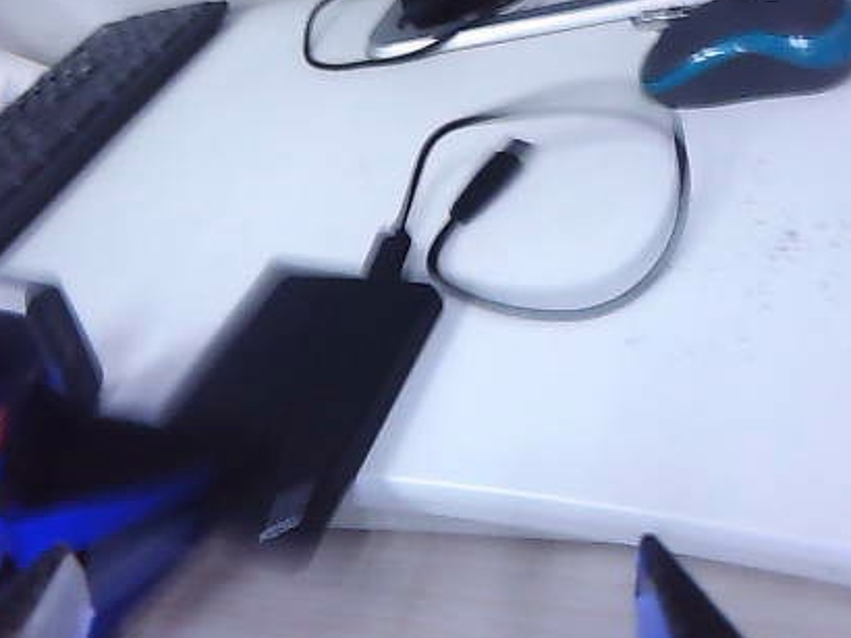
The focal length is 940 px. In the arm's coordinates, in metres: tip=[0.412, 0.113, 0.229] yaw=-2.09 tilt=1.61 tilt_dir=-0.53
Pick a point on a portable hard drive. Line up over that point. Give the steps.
Portable hard drive: pixel (314, 391)
Going straight down, the gripper lands: below the picture
Gap right in the picture ~ -0.099 m
Gap up in the picture ~ 0.199 m
Picture right, in the arm's axes = (cos(yaw), sin(yaw)) = (cos(-2.09), sin(-2.09)) = (-0.496, -0.868)
Picture up, in the arm's axes = (-sin(yaw), cos(yaw)) = (0.868, -0.496)
Move = gap right * picture right + gap up * picture up = -0.099 * (-0.496, -0.868) + 0.199 * (0.868, -0.496) = (0.222, -0.013) m
New position = tip + move = (0.412, 0.113) + (0.222, -0.013) = (0.634, 0.100) m
Length of the move = sqrt(0.222**2 + (-0.013)**2) = 0.222 m
Lined up already (within 0.02 m)? 0.222 >= 0.02, so no
